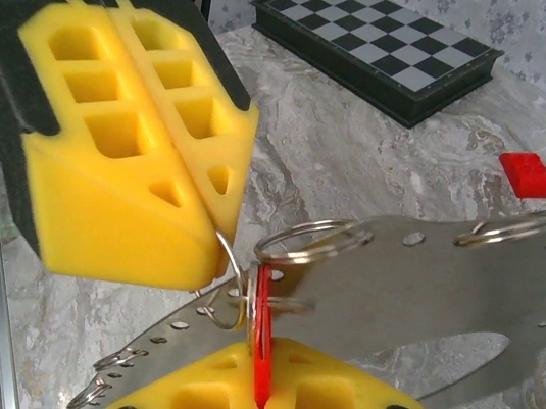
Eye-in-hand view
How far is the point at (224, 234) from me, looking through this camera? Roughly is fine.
7 centimetres, roughly.
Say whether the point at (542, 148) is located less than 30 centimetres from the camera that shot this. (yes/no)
No
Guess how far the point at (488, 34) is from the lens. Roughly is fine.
Estimated at 64 centimetres.
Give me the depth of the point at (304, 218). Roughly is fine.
About 44 centimetres.
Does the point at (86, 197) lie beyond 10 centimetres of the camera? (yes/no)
No
